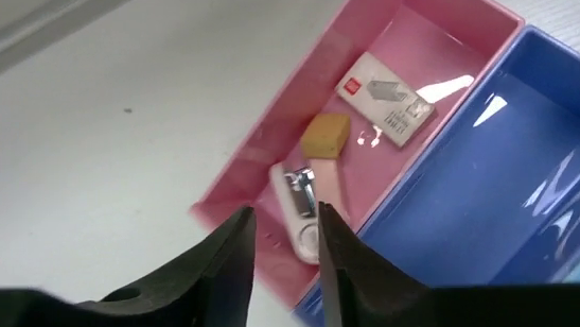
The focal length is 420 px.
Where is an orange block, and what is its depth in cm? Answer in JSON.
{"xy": [326, 136], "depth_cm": 24.4}
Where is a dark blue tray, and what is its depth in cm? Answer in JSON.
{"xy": [511, 189], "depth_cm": 23.0}
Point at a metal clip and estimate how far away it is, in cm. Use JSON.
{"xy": [299, 209], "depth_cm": 24.7}
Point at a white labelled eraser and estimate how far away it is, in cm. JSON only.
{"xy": [386, 99], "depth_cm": 24.0}
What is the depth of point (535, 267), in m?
0.19
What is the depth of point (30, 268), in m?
0.35
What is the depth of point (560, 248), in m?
0.18
